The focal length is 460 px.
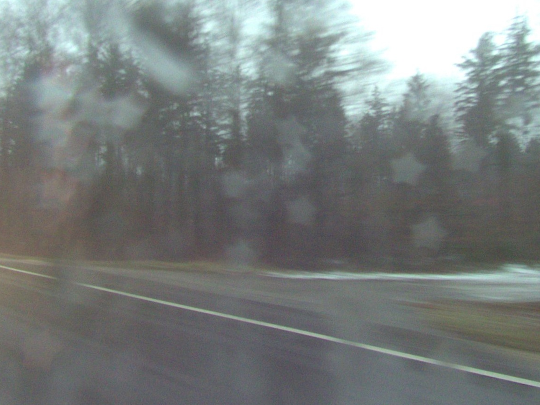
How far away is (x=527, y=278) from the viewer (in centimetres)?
1622

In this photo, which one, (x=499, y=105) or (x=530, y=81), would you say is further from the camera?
(x=499, y=105)

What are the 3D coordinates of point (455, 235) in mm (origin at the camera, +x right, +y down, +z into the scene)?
(9045, 1549, 22575)

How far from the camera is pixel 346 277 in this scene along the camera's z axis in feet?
46.0

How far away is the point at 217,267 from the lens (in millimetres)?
13986

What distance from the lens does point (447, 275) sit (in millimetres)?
16479

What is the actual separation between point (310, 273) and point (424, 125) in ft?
27.1

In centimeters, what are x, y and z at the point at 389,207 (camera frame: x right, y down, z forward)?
(498, 20, 1931)

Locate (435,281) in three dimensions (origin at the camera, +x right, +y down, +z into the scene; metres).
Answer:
(5.16, 2.40, 14.46)

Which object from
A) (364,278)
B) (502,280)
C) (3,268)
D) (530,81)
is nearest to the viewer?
(530,81)

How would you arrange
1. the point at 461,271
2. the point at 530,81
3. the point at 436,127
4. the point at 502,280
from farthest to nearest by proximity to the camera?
the point at 461,271 > the point at 436,127 > the point at 502,280 > the point at 530,81

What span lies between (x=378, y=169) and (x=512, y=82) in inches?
345

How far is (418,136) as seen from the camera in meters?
20.0

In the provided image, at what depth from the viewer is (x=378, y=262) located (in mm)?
16163

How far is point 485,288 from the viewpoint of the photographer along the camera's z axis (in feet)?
43.7

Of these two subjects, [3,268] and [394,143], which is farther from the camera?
[394,143]

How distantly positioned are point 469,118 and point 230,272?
10.4 metres

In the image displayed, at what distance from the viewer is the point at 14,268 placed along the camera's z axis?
1204 cm

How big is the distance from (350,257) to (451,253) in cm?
854

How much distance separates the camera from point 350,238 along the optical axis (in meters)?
19.6

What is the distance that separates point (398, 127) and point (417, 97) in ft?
6.51

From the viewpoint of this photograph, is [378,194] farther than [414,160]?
No

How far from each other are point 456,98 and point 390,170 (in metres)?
3.66
